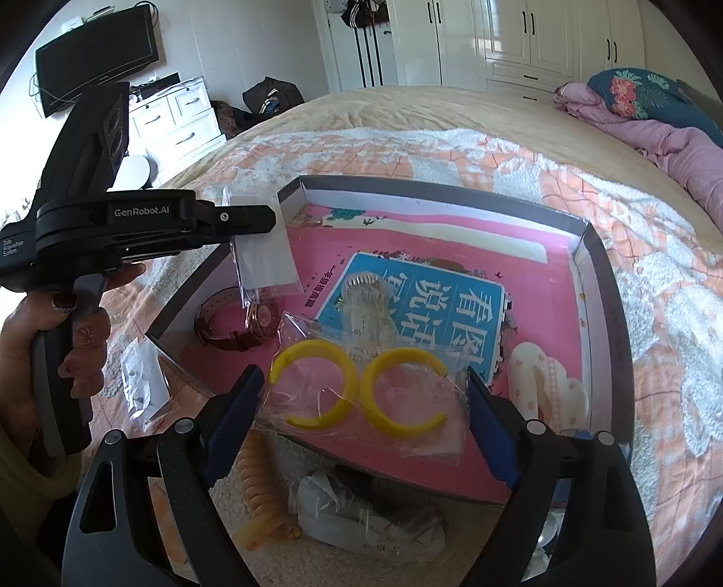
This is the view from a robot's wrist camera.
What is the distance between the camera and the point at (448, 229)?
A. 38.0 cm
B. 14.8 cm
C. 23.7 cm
C

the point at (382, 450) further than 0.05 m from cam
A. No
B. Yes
B

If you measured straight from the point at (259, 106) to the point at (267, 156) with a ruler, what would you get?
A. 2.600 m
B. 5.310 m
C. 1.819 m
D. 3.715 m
C

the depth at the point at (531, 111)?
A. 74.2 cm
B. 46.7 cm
A

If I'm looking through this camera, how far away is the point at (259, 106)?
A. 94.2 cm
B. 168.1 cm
B

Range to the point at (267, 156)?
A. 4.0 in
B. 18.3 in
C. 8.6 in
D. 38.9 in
B

